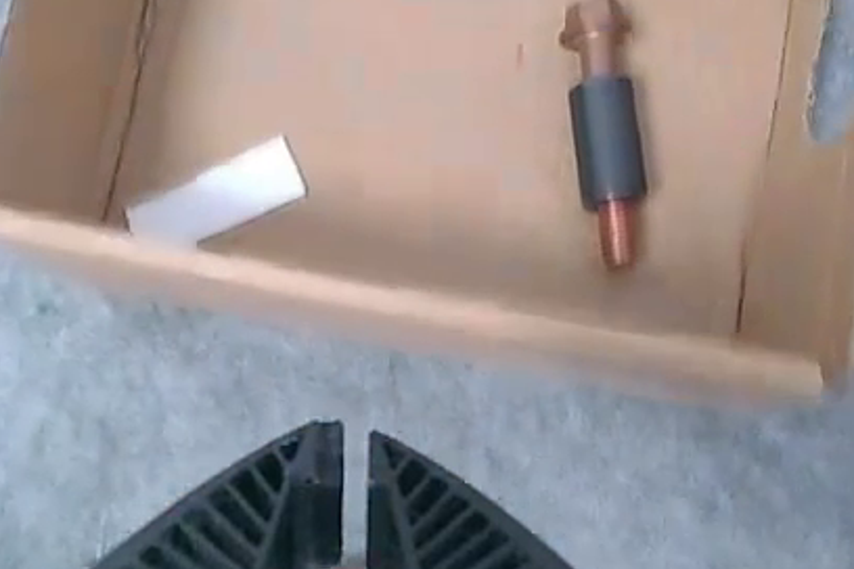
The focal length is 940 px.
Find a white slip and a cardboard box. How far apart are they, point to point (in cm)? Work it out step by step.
White slip: at (214, 193), depth ≈ 26.9 cm
Cardboard box: at (358, 310), depth ≈ 19.6 cm
Gap across the image ≈ 5.6 cm
Depth gap = 26.9 − 19.6 = 7.3 cm
Total distance = √(gap across the image² + depth gap²) = √(5.6² + 7.3²) = 9.2 cm
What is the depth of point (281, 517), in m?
0.112
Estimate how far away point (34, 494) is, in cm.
25.9
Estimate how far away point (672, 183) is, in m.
0.265
